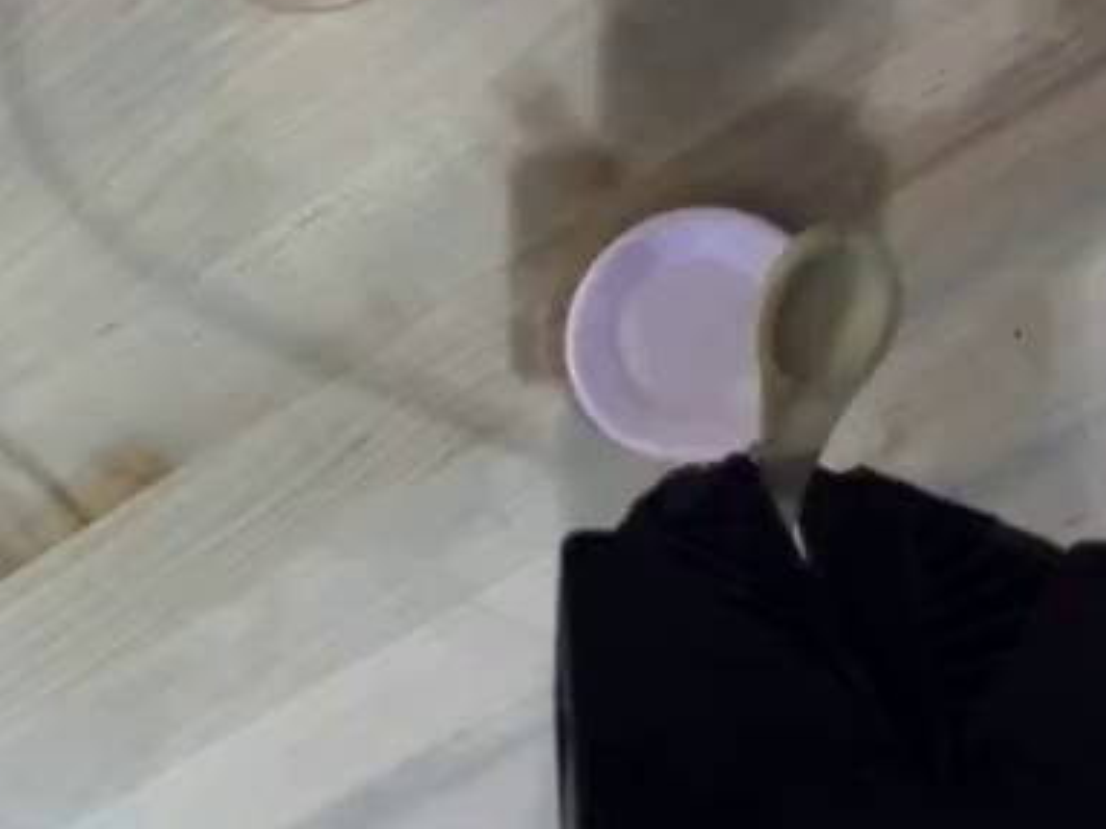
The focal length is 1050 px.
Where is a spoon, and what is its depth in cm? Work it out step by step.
Location: (818, 345)
Edges: (758, 346), (856, 395)
Span in the image = √((856 − 758)² + (395 − 346)²) = 110 px
Physical span ≈ 2.1 cm
Depth = focal length × physical span ÷ span in the image = 1050 × 2.1 ÷ 110 = 20.0 cm
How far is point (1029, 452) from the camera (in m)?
0.350
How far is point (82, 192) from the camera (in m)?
0.297
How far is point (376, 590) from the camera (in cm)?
35.5
